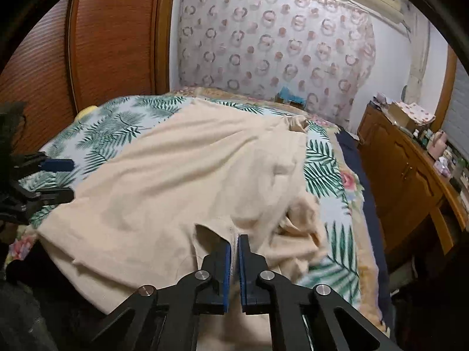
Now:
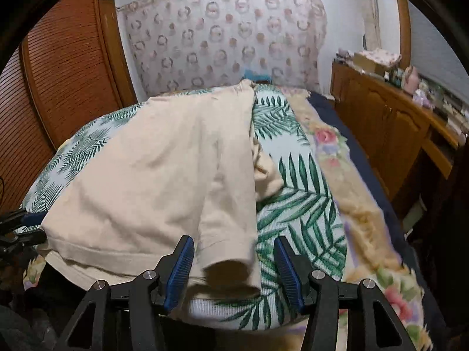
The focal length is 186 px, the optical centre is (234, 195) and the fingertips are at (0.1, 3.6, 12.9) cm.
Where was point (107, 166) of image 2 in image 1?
[136, 168]
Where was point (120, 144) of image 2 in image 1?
[158, 144]
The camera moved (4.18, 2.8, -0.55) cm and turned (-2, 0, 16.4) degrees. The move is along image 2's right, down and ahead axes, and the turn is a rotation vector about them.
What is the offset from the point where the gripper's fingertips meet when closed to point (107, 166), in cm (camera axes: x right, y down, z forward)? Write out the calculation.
Match in image 1: (136, 168)
Lens distortion: too large to triangulate
Depth ≈ 16.9 cm
Right of the camera ≈ -14.1 cm
Down from the camera ≈ -3.2 cm
From the fingertips = (right, down, depth) − fingertips = (-14.1, -3.2, 16.9) − (0.1, 3.6, 12.9) = (-14.2, -6.8, 4.0) cm
Between the fingers? no
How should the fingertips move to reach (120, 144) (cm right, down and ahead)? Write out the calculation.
Match in image 1: (158, 144)
Lens distortion: too large to triangulate
Depth ≈ 19.7 cm
Right of the camera ≈ -14.5 cm
Down from the camera ≈ -6.6 cm
From the fingertips = (right, down, depth) − fingertips = (-14.5, -6.6, 19.7) − (0.1, 3.6, 12.9) = (-14.6, -10.2, 6.8) cm
Between the fingers? no
